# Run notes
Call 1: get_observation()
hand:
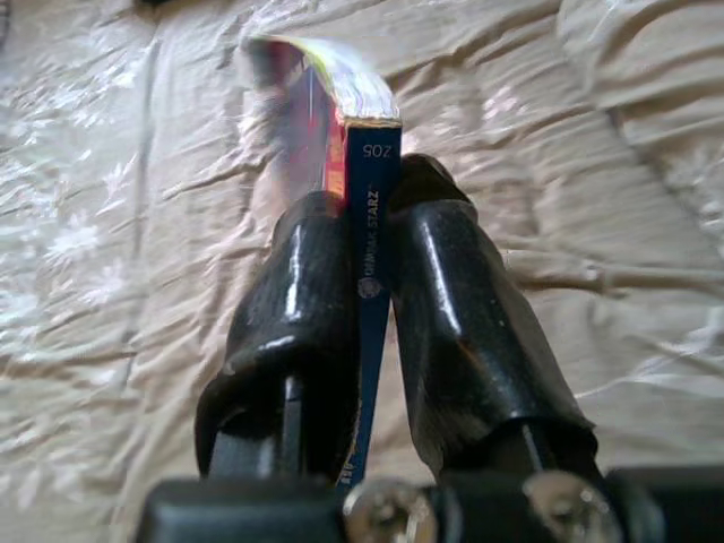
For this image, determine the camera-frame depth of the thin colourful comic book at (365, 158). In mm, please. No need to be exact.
approximately 80mm

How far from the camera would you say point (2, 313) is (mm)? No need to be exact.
approximately 536mm

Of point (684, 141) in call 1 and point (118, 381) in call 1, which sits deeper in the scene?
point (118, 381) in call 1

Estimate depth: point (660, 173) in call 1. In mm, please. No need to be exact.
approximately 397mm

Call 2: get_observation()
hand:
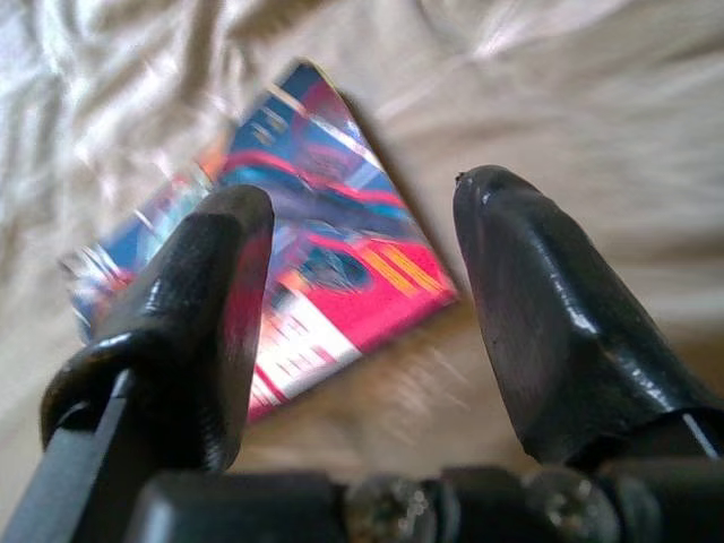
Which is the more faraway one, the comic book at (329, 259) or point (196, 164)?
point (196, 164)

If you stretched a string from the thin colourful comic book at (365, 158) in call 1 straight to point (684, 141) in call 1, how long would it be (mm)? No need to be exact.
approximately 392mm

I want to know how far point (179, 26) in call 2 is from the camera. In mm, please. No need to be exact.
approximately 312mm

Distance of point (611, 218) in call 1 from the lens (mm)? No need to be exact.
approximately 398mm

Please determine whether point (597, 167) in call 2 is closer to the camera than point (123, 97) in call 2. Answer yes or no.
yes

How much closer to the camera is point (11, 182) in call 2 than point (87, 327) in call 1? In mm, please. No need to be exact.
136mm

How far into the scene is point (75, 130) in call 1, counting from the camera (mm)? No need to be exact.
approximately 708mm

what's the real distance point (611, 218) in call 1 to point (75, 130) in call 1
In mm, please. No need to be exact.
approximately 759mm

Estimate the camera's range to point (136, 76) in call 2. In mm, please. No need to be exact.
approximately 320mm

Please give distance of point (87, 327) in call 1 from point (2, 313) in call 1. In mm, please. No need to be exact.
approximately 134mm

